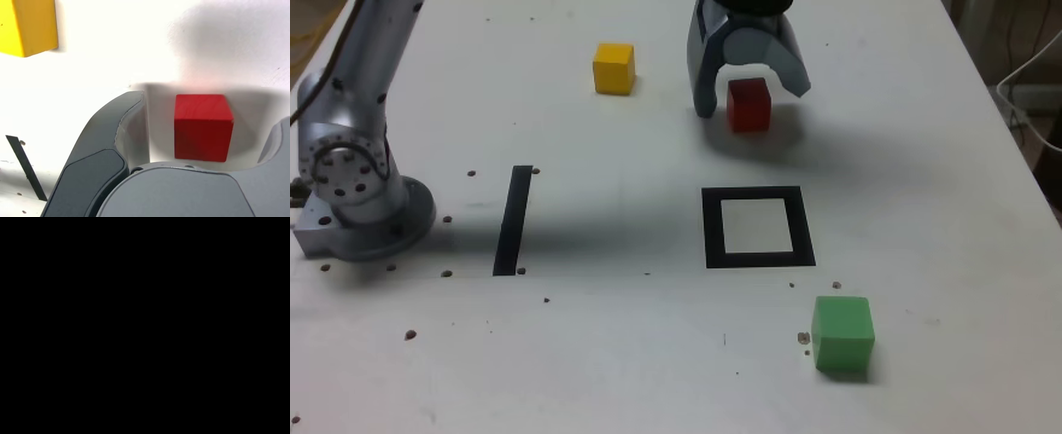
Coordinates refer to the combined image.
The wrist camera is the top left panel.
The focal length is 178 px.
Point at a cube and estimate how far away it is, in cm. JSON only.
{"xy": [203, 129], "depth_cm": 12.4}
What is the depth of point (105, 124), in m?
0.09
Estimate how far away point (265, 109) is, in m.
0.15
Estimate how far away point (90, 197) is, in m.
0.06
